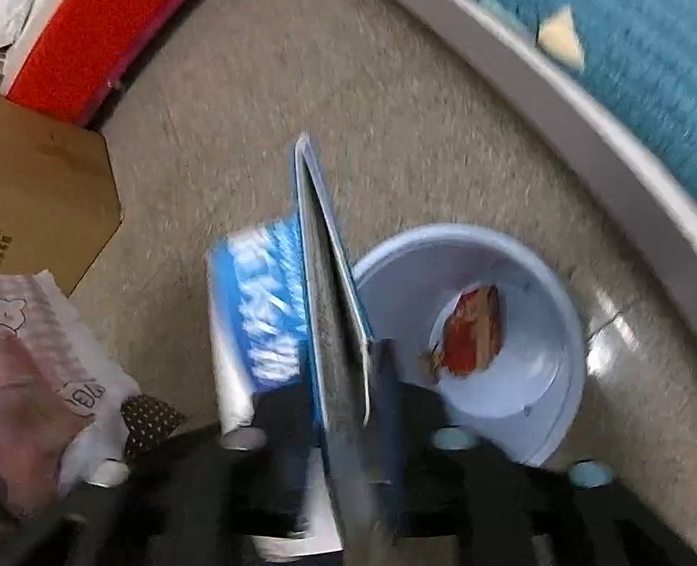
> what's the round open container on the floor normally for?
holding trash
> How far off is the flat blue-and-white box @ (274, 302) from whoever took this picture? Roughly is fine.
14 centimeters
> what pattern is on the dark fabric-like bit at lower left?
It's dark with small pale dots.
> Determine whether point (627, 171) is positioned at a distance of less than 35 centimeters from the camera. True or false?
True
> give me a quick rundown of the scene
We're looking down at a speckled floor, with a folded blue-and-white piece at the gripper beside a pale blue bin that has a reddish scrap inside. A cardboard box, a red item and a pinkish printed bag are on the left. A blue textured surface with a grey edge is at the top right, with a small cream-colored piece on it.
